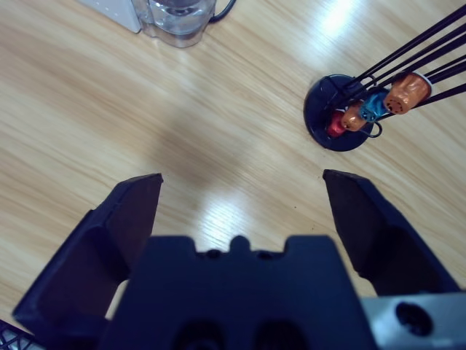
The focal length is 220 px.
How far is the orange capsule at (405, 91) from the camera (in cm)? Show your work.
Physical span ~ 2.7 cm
Edges: (397, 80), (415, 105)
Span in the image = sqrt((415 - 397)**2 + (105 - 80)**2) = 31 px
Distance = focal length * physical span / span in the image = 220 * 2.7 / 31 = 19.2 cm
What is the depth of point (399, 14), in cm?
33.9
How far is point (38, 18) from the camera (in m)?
0.243
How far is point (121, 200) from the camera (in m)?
0.082
